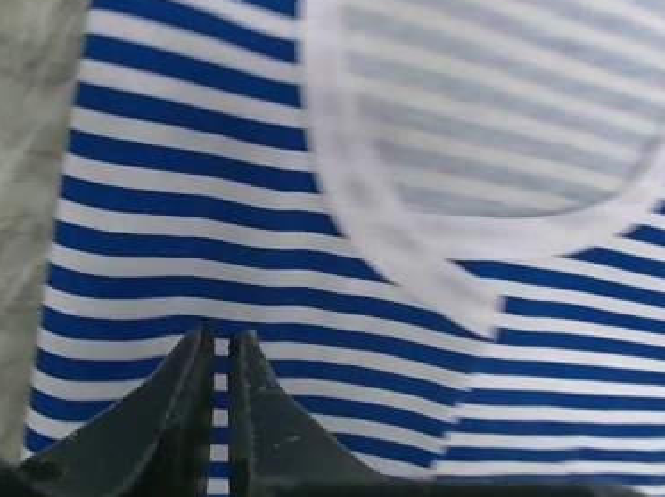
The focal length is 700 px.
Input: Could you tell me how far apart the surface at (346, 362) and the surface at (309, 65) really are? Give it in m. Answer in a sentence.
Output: The vector from the surface at (346, 362) to the surface at (309, 65) has a length of 0.079 m.
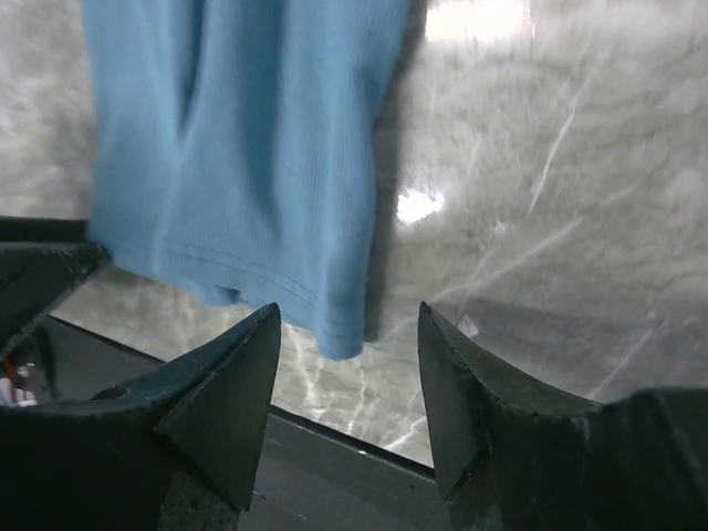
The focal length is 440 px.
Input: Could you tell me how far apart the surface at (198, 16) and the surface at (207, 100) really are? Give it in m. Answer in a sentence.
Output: The vector from the surface at (198, 16) to the surface at (207, 100) has a length of 0.032 m.
